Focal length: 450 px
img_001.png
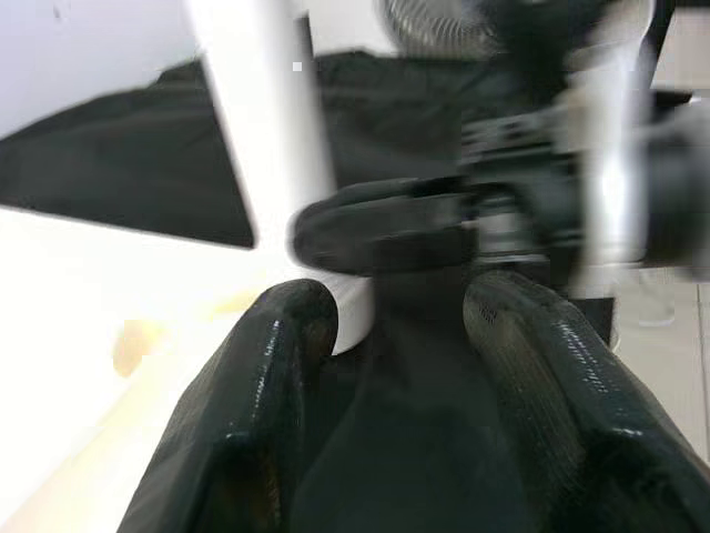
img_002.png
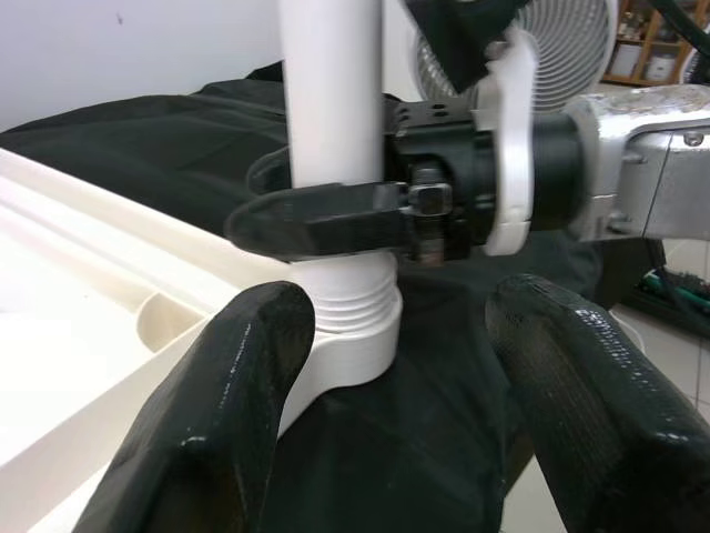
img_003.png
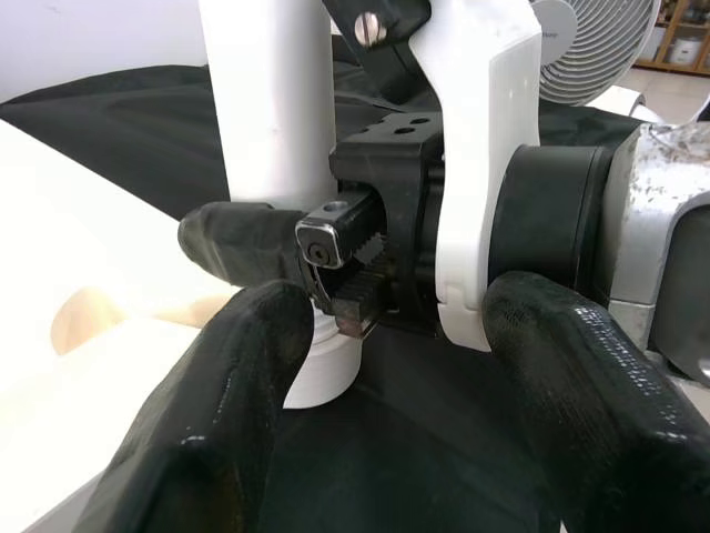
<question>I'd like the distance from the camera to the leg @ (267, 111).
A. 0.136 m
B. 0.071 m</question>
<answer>A.</answer>
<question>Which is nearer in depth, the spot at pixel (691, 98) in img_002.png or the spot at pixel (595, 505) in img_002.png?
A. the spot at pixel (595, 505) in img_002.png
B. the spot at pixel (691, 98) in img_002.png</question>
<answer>A.</answer>
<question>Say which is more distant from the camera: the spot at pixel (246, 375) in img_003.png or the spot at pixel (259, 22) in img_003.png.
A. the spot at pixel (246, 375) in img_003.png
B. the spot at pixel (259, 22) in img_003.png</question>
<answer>B.</answer>
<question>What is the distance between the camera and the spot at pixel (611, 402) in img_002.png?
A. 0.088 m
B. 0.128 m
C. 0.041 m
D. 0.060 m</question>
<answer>D.</answer>
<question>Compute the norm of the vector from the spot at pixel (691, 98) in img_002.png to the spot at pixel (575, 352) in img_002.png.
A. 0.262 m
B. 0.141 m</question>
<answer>B.</answer>
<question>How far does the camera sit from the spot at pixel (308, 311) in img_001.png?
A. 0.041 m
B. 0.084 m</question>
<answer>B.</answer>
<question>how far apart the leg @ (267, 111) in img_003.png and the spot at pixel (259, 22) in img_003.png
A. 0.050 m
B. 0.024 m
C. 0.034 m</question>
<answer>B.</answer>
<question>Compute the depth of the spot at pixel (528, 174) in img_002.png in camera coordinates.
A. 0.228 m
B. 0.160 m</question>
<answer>B.</answer>
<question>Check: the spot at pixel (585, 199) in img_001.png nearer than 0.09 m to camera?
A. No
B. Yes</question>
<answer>A.</answer>
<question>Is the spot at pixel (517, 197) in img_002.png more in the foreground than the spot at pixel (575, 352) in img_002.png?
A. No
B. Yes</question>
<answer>A.</answer>
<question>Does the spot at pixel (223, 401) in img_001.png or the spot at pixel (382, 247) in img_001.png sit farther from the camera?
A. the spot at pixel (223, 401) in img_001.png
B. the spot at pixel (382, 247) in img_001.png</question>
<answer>B.</answer>
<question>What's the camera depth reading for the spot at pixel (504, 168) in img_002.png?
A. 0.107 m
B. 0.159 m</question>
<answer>B.</answer>
